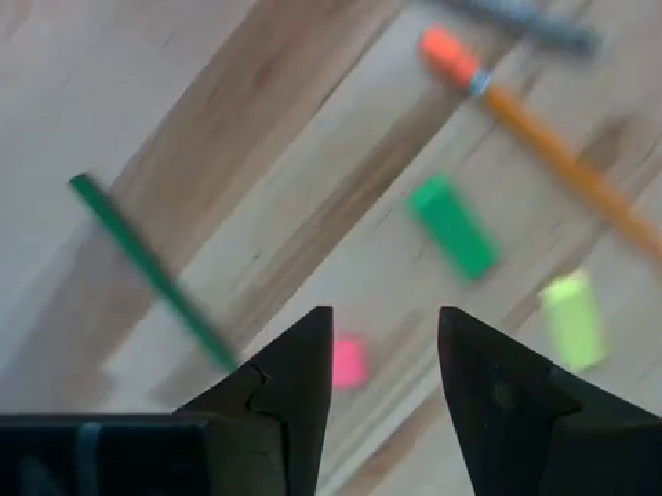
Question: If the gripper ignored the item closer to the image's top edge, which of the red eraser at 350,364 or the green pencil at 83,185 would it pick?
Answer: the red eraser

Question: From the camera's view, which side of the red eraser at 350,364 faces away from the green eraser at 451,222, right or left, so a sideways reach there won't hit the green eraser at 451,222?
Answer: left

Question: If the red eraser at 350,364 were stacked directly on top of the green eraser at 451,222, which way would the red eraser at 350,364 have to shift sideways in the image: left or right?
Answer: right

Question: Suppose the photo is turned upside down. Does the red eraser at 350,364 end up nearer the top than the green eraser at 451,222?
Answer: yes

